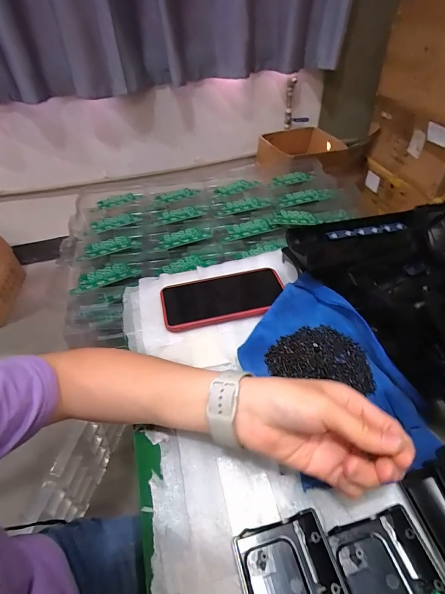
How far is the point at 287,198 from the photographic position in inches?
33.13

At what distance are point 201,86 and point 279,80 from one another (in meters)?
0.35

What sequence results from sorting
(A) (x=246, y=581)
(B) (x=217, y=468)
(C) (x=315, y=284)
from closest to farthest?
(A) (x=246, y=581)
(B) (x=217, y=468)
(C) (x=315, y=284)

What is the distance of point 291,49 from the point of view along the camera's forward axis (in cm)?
131.0

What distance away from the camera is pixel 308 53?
4.329 ft

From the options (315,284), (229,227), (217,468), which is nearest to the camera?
(217,468)

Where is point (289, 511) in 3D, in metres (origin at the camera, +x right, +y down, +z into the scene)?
(0.056, 0.181, 0.279)

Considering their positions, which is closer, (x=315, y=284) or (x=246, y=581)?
(x=246, y=581)

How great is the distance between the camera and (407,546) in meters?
0.26

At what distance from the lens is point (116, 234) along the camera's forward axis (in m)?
0.75

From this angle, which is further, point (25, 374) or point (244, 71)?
point (244, 71)

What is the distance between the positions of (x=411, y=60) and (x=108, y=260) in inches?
55.96

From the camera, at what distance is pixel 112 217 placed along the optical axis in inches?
31.48

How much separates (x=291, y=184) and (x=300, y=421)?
30.40 inches

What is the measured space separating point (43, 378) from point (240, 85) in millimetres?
1459

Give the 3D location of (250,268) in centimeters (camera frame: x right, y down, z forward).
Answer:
(4.0, -4.2, 48.2)

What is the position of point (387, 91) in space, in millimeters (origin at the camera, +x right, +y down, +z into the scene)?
(716, -891, 1438)

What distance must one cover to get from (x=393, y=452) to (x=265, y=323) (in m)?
0.20

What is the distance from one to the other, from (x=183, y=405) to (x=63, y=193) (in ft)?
5.07

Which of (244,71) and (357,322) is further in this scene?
(244,71)

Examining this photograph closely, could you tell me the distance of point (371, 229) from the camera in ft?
1.50

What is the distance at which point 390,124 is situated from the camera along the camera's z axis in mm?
1491

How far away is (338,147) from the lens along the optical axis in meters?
1.56
